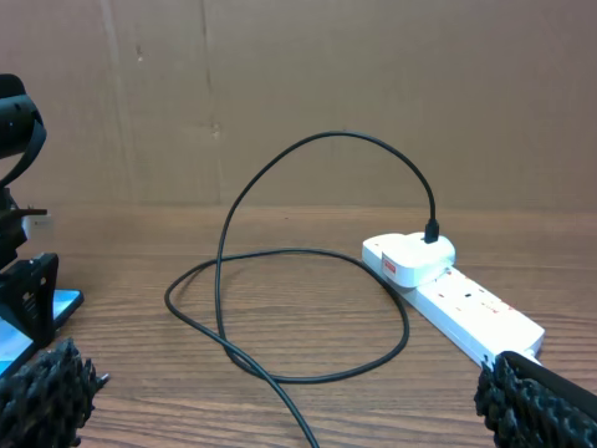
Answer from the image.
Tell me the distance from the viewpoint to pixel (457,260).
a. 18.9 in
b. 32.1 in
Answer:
a
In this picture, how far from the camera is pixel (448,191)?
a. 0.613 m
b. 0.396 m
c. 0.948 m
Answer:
a
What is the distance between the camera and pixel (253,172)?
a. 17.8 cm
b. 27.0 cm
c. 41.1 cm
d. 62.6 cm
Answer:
d
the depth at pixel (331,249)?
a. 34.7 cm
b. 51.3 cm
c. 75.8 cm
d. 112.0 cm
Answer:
b
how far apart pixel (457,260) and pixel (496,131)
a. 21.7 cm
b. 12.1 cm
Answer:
a
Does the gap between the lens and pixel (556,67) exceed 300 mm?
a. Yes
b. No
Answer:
a
